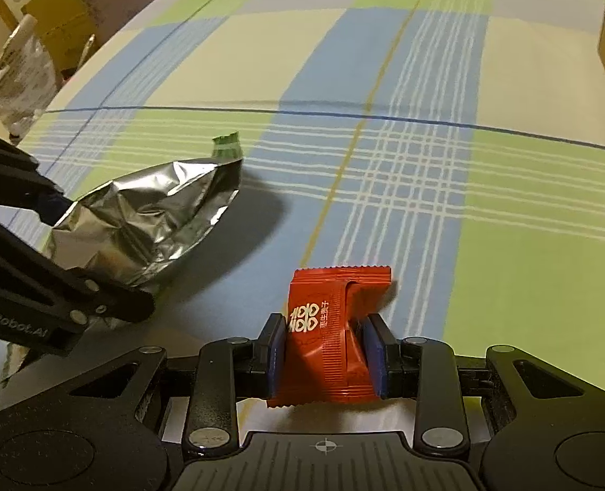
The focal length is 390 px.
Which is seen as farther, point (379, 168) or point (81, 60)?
point (81, 60)

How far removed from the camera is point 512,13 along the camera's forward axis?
300 millimetres

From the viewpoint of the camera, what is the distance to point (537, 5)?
0.993ft

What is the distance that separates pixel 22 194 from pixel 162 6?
46.9 centimetres

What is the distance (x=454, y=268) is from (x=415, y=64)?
0.591 ft

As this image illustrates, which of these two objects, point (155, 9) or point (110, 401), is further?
point (155, 9)

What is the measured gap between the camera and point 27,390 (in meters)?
0.20

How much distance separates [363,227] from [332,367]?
97 mm

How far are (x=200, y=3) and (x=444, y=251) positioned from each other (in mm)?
478

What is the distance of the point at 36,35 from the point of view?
0.84 m

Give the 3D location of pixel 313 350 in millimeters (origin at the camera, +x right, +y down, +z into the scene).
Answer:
(3, 36, 132)

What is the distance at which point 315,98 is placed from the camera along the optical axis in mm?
280

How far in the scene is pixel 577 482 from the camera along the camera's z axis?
0.132 ft

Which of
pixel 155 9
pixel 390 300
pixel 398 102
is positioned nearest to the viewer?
pixel 390 300

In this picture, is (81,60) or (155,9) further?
(81,60)

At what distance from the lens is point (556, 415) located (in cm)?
5.7

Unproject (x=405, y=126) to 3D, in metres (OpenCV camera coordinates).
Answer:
(0.066, -0.077, 0.244)

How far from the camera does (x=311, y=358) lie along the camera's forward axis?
0.431ft

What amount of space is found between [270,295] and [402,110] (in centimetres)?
15.2

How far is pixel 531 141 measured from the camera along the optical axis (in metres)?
0.21

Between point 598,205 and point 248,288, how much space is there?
19.9 centimetres

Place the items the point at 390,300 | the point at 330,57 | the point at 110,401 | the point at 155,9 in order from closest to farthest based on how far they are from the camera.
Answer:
1. the point at 110,401
2. the point at 390,300
3. the point at 330,57
4. the point at 155,9

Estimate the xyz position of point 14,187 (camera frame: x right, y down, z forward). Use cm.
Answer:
(-14.7, -2.8, 16.3)
